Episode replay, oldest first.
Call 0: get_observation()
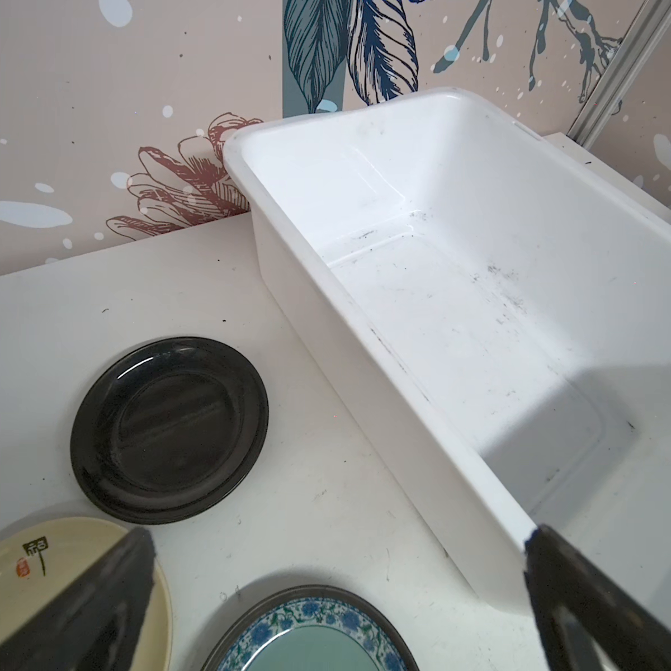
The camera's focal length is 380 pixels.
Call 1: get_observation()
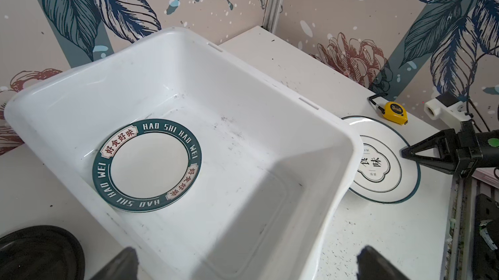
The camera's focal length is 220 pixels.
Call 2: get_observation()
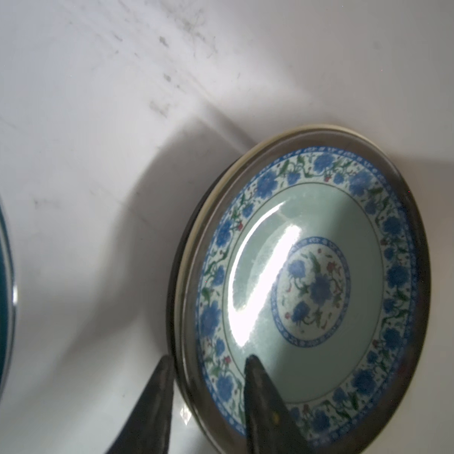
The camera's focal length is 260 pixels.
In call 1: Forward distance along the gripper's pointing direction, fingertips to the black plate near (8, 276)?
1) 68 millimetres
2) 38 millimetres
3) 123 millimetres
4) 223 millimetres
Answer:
3
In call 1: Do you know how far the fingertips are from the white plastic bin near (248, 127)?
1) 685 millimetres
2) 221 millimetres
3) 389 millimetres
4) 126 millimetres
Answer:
3
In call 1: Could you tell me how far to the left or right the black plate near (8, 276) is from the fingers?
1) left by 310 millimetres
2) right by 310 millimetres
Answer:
1
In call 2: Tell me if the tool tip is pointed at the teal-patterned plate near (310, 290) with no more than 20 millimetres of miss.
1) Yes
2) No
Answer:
2
